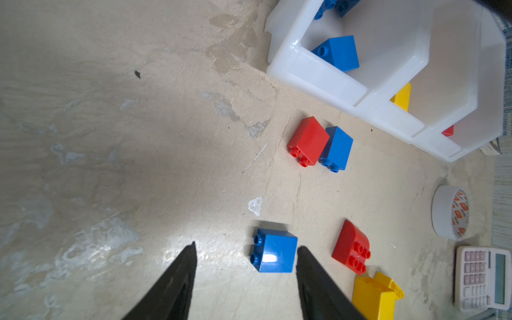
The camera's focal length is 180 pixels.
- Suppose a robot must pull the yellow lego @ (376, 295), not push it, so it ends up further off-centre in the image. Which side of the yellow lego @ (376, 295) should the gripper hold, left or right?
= right
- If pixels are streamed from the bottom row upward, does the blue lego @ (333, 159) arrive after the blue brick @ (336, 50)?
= no
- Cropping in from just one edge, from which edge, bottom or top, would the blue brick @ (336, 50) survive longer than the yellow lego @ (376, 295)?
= bottom
